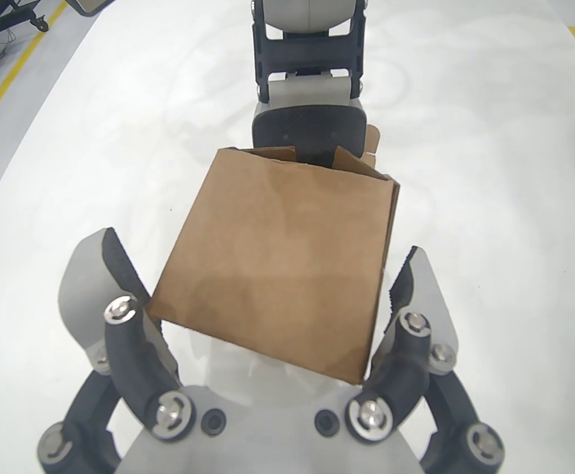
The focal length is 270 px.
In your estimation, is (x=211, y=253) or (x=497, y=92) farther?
(x=497, y=92)

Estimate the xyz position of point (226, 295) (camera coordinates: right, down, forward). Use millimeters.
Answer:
(-23, 22, 98)

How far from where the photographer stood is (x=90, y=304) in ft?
0.279

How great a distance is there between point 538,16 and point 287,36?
38.0 centimetres

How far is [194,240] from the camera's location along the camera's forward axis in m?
0.107

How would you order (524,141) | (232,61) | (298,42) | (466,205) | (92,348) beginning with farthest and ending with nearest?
(232,61) > (524,141) > (466,205) > (298,42) > (92,348)

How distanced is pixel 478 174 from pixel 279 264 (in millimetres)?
191

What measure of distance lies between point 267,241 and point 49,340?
18.5 cm

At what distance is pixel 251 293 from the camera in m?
0.099

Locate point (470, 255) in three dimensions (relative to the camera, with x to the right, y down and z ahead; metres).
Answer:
(0.123, 0.012, 0.180)

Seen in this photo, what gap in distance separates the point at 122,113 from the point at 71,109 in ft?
0.219

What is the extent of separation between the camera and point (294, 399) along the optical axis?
150mm

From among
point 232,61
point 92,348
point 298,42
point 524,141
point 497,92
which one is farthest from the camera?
point 232,61

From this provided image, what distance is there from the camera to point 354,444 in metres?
0.055

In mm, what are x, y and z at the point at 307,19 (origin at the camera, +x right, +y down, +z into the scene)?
(9, -94, 111)

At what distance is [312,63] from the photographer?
122mm

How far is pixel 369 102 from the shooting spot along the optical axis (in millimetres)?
240

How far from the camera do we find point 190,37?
0.971 feet

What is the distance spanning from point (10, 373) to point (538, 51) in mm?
548

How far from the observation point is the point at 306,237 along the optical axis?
0.348 ft

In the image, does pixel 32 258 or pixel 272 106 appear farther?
pixel 32 258

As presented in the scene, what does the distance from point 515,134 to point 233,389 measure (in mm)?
290

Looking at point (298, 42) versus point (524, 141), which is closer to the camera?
point (298, 42)
